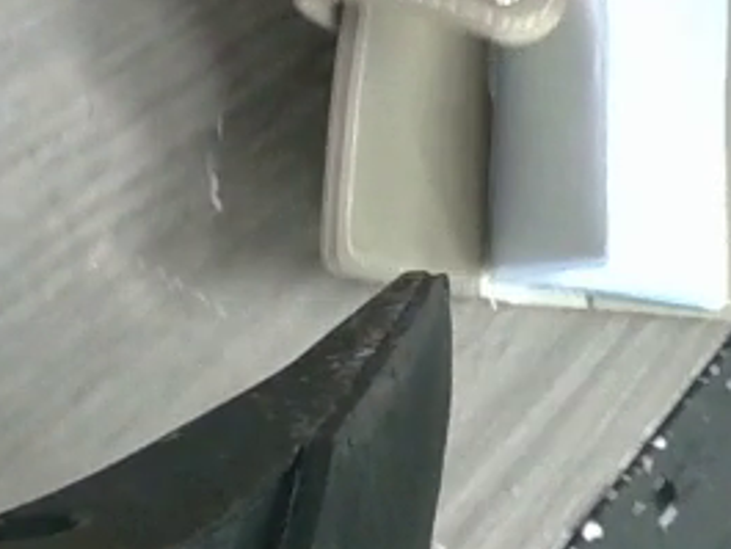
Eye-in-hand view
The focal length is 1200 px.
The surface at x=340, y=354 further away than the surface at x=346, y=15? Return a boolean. False
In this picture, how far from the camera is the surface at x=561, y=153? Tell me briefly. The depth of the surface at x=561, y=153 is 21.4cm.
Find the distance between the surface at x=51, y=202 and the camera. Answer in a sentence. The picture puts the surface at x=51, y=202 at a depth of 21.3cm.
